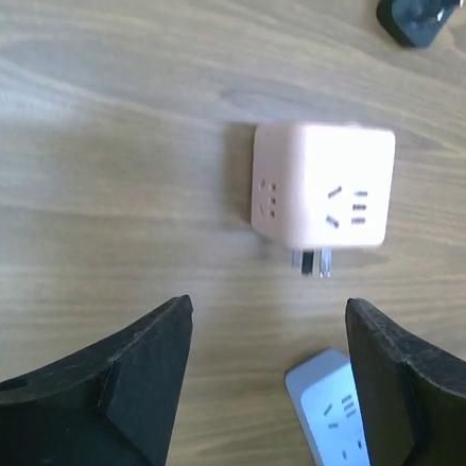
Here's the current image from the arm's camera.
If this picture were rotated 90 degrees clockwise, which of the socket strip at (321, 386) or the plug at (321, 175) would be further left?
=> the socket strip
If you read the image row by row starting at the bottom edge, which of the plug or the socket strip comes up first?
=> the socket strip
Which way should the wrist camera pan, left or right, to push the socket strip out of the image soonest?
=> left
